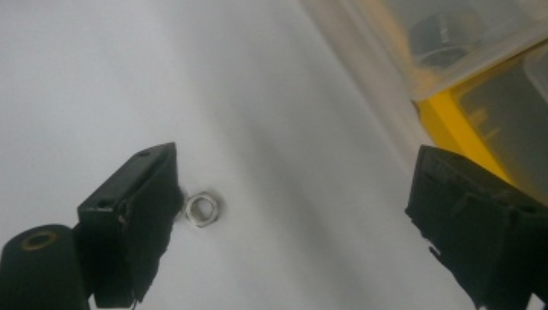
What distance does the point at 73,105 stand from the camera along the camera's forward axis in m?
0.22

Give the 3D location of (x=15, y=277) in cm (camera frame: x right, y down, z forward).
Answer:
(-4.2, 2.0, 5.2)

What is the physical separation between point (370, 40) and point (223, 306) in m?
0.22

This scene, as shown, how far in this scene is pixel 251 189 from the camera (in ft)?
0.76

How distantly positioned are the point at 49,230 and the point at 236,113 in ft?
0.59

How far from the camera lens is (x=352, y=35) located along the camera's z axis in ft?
0.84

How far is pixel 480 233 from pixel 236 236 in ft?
0.57

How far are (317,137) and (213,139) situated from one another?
0.244ft

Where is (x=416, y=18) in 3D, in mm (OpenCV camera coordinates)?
(93, -89, 217)

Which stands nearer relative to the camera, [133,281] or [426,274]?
[133,281]

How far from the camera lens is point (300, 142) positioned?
0.786 feet

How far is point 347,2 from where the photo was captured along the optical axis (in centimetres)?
25.9

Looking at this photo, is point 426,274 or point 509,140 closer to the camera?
point 509,140

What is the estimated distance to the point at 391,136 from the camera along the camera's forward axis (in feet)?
0.81

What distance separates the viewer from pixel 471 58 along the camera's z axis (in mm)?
194

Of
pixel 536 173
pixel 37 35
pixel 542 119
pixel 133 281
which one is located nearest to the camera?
pixel 133 281

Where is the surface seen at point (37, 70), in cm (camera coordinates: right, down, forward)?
(-16.7, -6.0, 22.4)

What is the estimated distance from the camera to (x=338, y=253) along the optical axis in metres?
0.23

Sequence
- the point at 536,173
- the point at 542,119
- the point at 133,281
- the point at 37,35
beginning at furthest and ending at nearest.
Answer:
1. the point at 37,35
2. the point at 536,173
3. the point at 542,119
4. the point at 133,281

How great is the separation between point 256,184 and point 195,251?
0.06 meters

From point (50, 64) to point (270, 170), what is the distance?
0.17 m

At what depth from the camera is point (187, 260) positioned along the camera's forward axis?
0.717 ft
